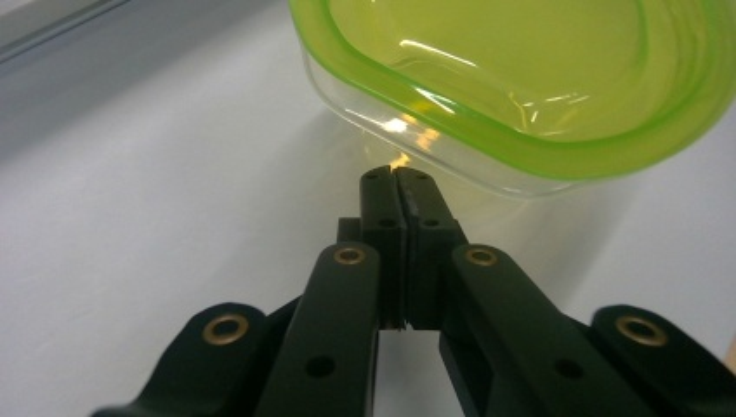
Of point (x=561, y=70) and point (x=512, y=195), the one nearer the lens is point (x=512, y=195).
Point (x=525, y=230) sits 13 cm from the camera.
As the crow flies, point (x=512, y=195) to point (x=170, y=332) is 12 cm.
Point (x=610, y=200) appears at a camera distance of 14 cm.
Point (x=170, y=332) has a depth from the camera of 11 cm.
